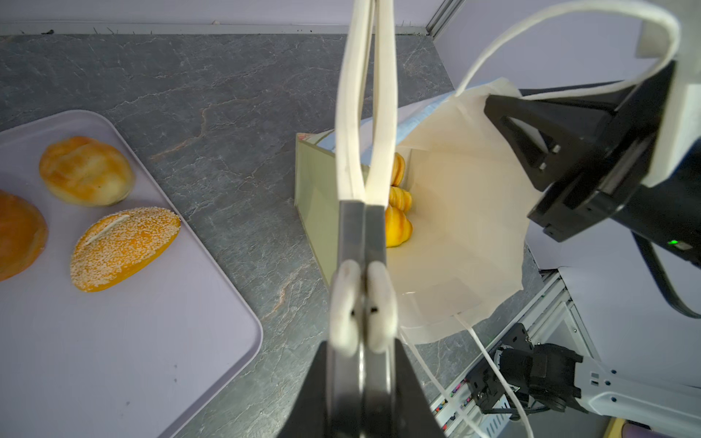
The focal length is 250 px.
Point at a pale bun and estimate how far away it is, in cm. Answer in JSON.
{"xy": [86, 171], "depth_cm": 27.8}
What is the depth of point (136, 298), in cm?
30.4
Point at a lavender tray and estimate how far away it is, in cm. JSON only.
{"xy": [113, 360], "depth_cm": 28.3}
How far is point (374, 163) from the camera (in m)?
0.08
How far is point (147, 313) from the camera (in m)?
0.30
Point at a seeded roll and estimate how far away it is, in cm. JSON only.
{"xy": [125, 248], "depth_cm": 27.0}
